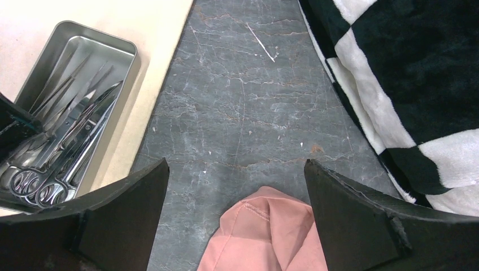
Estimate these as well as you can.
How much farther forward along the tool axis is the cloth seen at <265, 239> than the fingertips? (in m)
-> 0.005m
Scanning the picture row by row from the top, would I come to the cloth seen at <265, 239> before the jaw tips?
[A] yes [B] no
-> B
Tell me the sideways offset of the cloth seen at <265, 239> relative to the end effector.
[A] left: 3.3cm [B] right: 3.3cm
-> B
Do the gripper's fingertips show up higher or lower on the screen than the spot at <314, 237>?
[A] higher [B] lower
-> A
